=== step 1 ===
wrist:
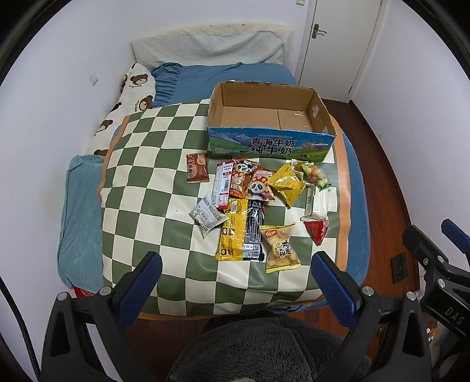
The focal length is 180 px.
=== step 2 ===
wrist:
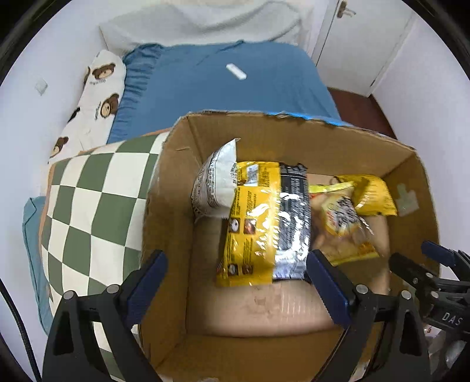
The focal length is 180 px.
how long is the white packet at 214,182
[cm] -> 7.3
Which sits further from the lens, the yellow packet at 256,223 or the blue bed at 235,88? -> blue bed
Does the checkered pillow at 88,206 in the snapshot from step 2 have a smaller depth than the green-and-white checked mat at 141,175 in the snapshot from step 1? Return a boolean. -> True
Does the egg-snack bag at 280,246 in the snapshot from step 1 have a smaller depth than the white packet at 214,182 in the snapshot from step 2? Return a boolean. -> False
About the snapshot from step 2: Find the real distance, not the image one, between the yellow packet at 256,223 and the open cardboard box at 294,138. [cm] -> 10.4
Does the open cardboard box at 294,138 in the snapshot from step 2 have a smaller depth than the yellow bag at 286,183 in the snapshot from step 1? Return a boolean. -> True
